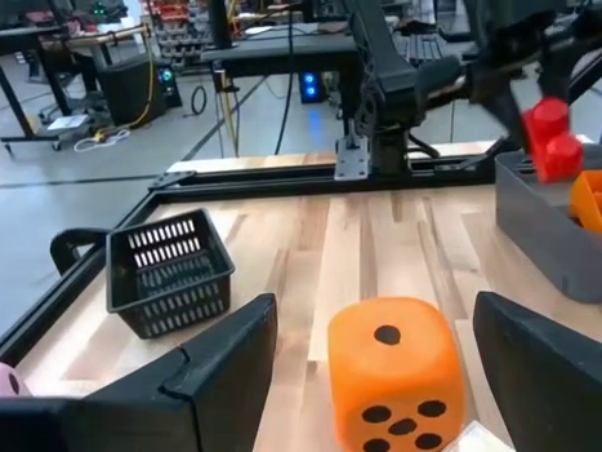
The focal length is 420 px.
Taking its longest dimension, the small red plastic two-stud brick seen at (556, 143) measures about 7 centimetres.
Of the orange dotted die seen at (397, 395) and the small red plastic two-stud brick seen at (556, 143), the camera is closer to the orange dotted die.
